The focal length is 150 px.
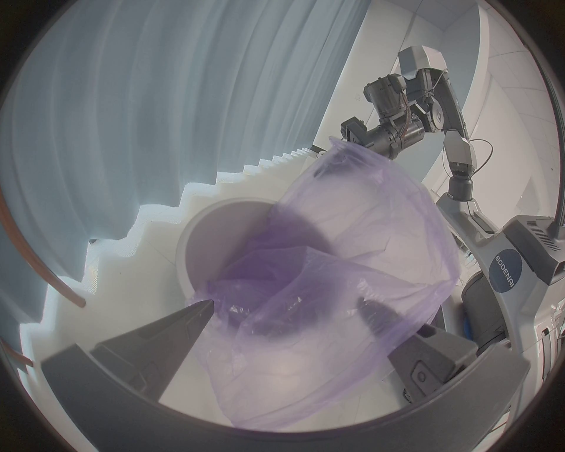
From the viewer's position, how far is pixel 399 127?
0.636 feet

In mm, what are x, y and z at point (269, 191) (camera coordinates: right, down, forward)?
(-69, -196, 824)

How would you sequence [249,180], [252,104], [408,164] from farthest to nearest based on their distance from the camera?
[408,164], [249,180], [252,104]

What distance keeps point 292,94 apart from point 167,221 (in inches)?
39.40

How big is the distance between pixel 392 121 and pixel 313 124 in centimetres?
168.4

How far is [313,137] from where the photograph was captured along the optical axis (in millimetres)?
1882

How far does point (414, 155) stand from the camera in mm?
1116

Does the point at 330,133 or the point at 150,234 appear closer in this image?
the point at 150,234

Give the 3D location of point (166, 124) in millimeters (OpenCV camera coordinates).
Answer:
(-305, -271, 293)

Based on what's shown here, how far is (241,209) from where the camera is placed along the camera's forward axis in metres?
0.259

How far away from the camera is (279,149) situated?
1133 mm

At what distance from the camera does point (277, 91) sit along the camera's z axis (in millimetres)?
646

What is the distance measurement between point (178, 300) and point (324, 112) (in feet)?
7.545

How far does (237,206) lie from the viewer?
0.251 meters

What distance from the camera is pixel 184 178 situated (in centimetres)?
53.2

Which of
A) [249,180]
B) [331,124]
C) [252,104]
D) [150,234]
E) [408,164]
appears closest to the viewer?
[150,234]

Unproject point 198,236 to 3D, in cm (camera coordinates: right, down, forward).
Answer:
(-11.5, 1.3, 19.4)

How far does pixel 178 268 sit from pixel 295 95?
1.162 m

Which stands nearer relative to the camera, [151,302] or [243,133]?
[151,302]

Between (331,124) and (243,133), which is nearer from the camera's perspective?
(243,133)

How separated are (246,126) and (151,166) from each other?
1.559ft

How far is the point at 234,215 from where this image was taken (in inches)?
10.09

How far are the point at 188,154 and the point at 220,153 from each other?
0.166 metres
